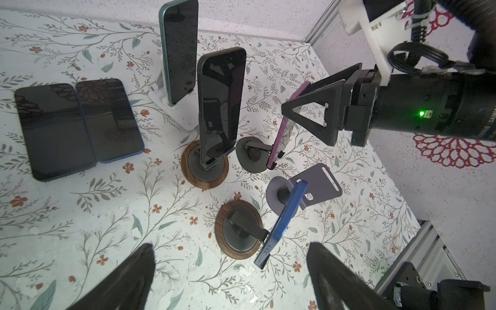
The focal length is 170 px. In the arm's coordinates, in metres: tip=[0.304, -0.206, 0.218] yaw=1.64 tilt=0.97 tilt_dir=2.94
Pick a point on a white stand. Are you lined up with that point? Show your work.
White stand: pixel (174, 112)
Where the gripper would land, going straight down: (181, 246)
Gap right in the image ≈ -0.042 m
Gap up in the image ≈ 0.225 m
Image right, in the arm's axes = (cos(yaw), sin(yaw)) = (cos(1.64), sin(1.64)) = (-0.069, 0.998)
Image up, in the arm's axes = (-sin(yaw), cos(yaw)) = (-0.998, -0.069)
Move = gap right × image right + gap up × image up = -0.042 × (-0.069, 0.998) + 0.225 × (-0.998, -0.069) = (-0.222, -0.057) m
New position = tip + move = (0.304, -0.206) + (-0.222, -0.057) = (0.082, -0.263) m
Length of the move = √((-0.222)² + (-0.057)²) = 0.229 m
Lined up (within 0.02 m)? 0.229 ≥ 0.02, so no
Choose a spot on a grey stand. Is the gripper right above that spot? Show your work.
Grey stand: pixel (273, 187)
Where the gripper would land, going straight down: (181, 246)
Gap right in the image ≈ 0.184 m
Gap up in the image ≈ 0.105 m
Image right, in the arm's axes = (cos(yaw), sin(yaw)) = (cos(1.64), sin(1.64)) = (-0.069, 0.998)
Image up, in the arm's axes = (-sin(yaw), cos(yaw)) = (-0.998, -0.069)
Move = gap right × image right + gap up × image up = 0.184 × (-0.069, 0.998) + 0.105 × (-0.998, -0.069) = (-0.117, 0.176) m
New position = tip + move = (0.304, -0.206) + (-0.117, 0.176) = (0.187, -0.030) m
Length of the move = √((-0.117)² + 0.176²) = 0.211 m
Lined up (within 0.02 m)? 0.211 ≥ 0.02, so no
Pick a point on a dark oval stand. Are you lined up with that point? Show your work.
Dark oval stand: pixel (252, 160)
Where the gripper would land, going straight down: (181, 246)
Gap right in the image ≈ 0.132 m
Gap up in the image ≈ 0.157 m
Image right, in the arm's axes = (cos(yaw), sin(yaw)) = (cos(1.64), sin(1.64)) = (-0.069, 0.998)
Image up, in the arm's axes = (-sin(yaw), cos(yaw)) = (-0.998, -0.069)
Move = gap right × image right + gap up × image up = 0.132 × (-0.069, 0.998) + 0.157 × (-0.998, -0.069) = (-0.166, 0.121) m
New position = tip + move = (0.304, -0.206) + (-0.166, 0.121) = (0.138, -0.085) m
Length of the move = √((-0.166)² + 0.121²) = 0.205 m
Lined up (within 0.02 m)? 0.205 ≥ 0.02, so no
